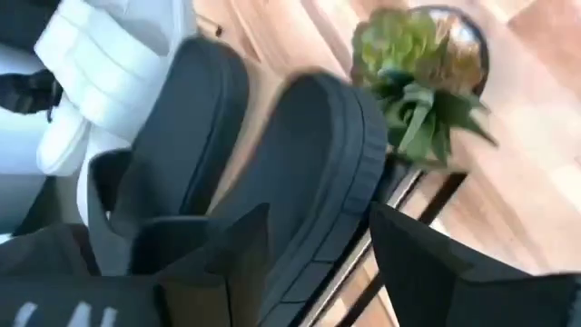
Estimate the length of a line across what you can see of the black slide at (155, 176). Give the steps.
Actual size ≈ 17.3 cm
Opposite edges: (96, 255), (243, 63)
Size in pixels = √((243 − 96)² + (255 − 63)²) = 242 px
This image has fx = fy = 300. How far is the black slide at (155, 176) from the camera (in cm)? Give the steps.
Depth = focal length × actual size ÷ size in pixels = 300 × 17.3 ÷ 242 = 21.4 cm
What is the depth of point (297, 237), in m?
0.128
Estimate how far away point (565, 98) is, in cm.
23.5
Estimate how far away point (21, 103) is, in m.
0.625
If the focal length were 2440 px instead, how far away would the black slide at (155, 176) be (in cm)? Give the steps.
Depth = focal length × actual size ÷ size in pixels = 2440 × 17.3 ÷ 242 = 174.4 cm
